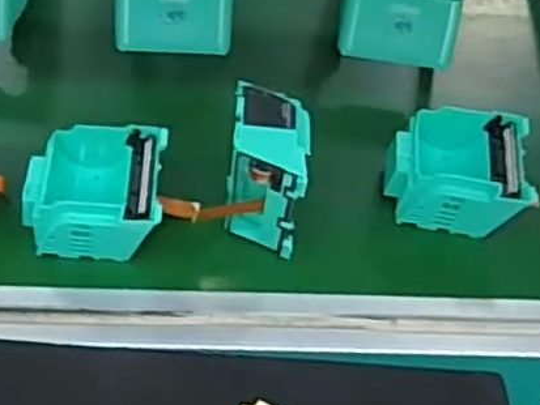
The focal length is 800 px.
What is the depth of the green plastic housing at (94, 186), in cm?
47.5
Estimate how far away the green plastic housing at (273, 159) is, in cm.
46.9
